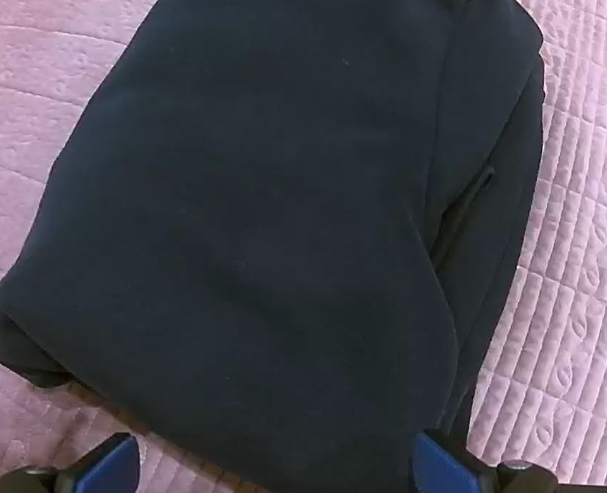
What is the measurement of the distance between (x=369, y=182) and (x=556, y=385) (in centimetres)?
12.9

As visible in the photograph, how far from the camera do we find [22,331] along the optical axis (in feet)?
0.69

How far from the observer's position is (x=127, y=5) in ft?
1.19

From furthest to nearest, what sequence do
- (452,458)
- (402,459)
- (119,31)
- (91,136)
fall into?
(119,31)
(91,136)
(402,459)
(452,458)

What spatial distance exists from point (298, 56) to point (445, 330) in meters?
0.14

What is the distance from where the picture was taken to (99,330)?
202 millimetres

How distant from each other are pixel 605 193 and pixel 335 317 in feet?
0.62

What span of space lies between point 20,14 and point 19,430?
336 mm

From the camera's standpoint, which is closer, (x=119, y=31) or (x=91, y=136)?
(x=91, y=136)

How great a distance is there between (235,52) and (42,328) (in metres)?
0.15

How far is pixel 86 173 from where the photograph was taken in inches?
9.13

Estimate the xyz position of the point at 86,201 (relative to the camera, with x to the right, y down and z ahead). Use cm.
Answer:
(-9.5, -2.1, 22.4)

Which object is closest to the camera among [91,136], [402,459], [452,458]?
[452,458]

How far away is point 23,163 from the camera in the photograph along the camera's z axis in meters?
0.31

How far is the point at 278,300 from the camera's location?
0.655ft

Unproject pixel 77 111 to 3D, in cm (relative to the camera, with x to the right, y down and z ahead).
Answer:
(-14.4, -9.0, 31.9)

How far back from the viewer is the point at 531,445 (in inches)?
8.48

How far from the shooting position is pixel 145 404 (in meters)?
0.20

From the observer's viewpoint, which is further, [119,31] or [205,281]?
[119,31]

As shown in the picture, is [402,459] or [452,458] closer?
[452,458]

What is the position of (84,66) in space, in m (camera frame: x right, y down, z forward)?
(-0.149, -0.129, 0.338)

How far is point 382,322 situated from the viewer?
0.19 m

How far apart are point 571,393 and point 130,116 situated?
0.803 feet
